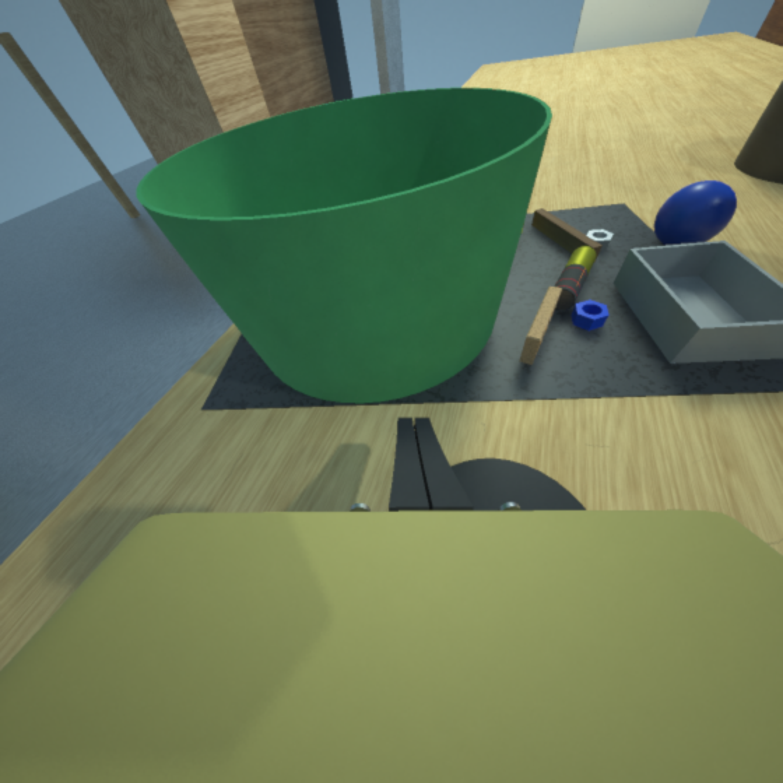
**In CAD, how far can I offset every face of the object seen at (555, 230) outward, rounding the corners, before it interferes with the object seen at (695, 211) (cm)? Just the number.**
4.8

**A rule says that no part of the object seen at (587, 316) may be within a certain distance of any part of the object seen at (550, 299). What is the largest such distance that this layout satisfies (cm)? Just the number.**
1.2

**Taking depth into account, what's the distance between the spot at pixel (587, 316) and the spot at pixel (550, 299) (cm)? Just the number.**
3.0

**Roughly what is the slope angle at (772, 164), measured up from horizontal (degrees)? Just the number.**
87

